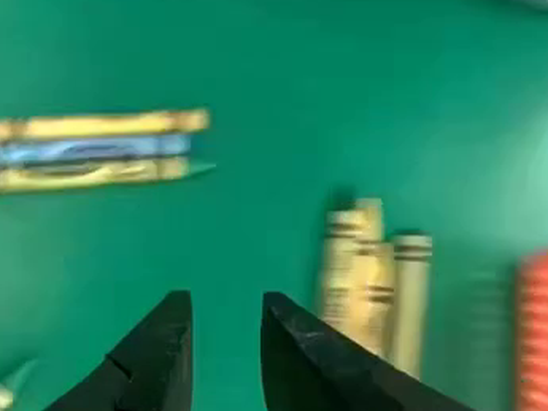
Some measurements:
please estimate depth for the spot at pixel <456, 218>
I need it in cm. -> 23.9
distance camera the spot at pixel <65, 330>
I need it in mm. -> 177
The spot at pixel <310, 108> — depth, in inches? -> 8.9
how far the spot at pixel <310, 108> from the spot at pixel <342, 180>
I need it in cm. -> 3.3
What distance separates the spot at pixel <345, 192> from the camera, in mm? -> 224
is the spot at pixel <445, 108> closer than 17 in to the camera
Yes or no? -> yes
